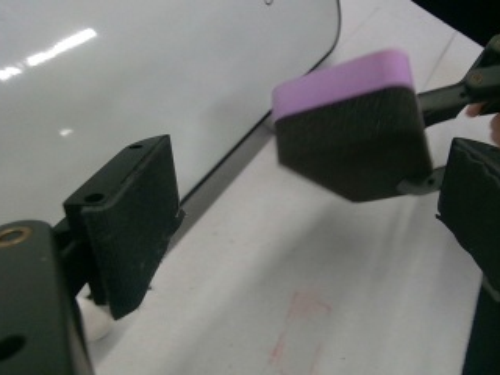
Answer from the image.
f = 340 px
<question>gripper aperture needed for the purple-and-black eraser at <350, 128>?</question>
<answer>I'd estimate 59 mm.</answer>
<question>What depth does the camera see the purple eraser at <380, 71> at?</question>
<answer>134 mm from the camera.</answer>
